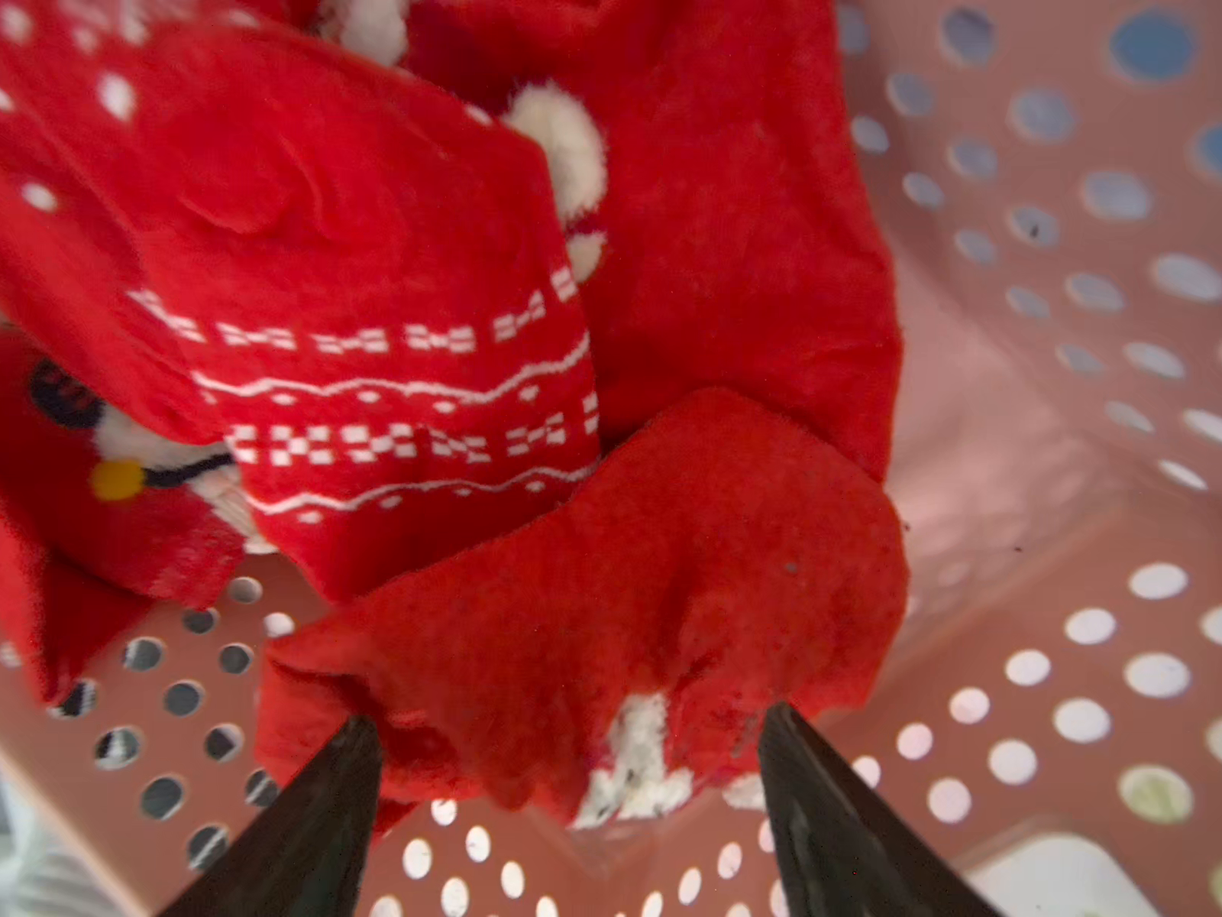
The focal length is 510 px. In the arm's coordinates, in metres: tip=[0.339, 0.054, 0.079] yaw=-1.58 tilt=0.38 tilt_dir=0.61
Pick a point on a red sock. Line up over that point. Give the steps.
Red sock: pixel (593, 601)
Spot straight below the gripper: (567, 741)
Gap right in the image: about 0.003 m
Gap up in the image: about 0.023 m
Image right, in the arm's axes = (cos(yaw), sin(yaw)) = (cos(-1.58), sin(-1.58)) = (-0.009, -1.000)
Image up, in the arm's axes = (-sin(yaw), cos(yaw)) = (1.000, -0.009)
Move = gap right * image right + gap up * image up = 0.003 * (-0.009, -1.000) + 0.023 * (1.000, -0.009) = (0.023, -0.003) m
Target = tip + move = (0.339, 0.054) + (0.023, -0.003) = (0.362, 0.051) m
Distance to move = sqrt(0.023^2 + (-0.003)^2) = 0.023 m
Already lined up (within 0.02 m)? 0.023 >= 0.02, so no
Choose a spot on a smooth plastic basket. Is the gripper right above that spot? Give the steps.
Smooth plastic basket: pixel (987, 469)
Spot straight below the gripper: (567, 741)
Gap right in the image: about 0.093 m
Gap up in the image: about 0.041 m
Image right, in the arm's axes = (cos(yaw), sin(yaw)) = (cos(-1.58), sin(-1.58)) = (-0.009, -1.000)
Image up, in the arm's axes = (-sin(yaw), cos(yaw)) = (1.000, -0.009)
Move = gap right * image right + gap up * image up = 0.093 * (-0.009, -1.000) + 0.041 * (1.000, -0.009) = (0.040, -0.093) m
Target = tip + move = (0.339, 0.054) + (0.040, -0.093) = (0.379, -0.039) m
Distance to move = sqrt(0.040^2 + (-0.093)^2) = 0.101 m
Lined up (within 0.02 m)? 0.101 >= 0.02, so no
